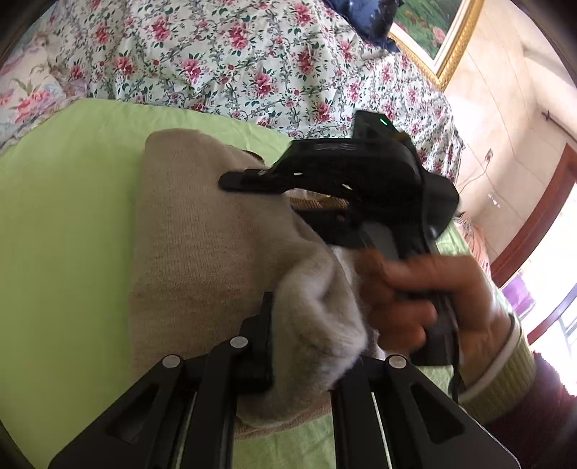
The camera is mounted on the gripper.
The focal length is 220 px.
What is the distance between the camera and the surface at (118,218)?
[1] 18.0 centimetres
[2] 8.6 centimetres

1

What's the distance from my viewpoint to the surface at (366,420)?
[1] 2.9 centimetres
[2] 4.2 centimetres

2

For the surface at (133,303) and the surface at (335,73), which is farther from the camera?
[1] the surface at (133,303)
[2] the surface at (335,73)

2

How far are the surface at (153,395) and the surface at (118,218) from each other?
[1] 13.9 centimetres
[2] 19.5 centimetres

2

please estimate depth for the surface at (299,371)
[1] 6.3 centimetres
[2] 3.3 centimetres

1

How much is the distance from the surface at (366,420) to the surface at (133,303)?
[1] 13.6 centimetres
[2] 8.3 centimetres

1

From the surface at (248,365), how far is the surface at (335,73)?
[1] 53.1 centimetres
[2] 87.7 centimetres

1

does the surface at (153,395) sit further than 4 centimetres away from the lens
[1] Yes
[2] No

1

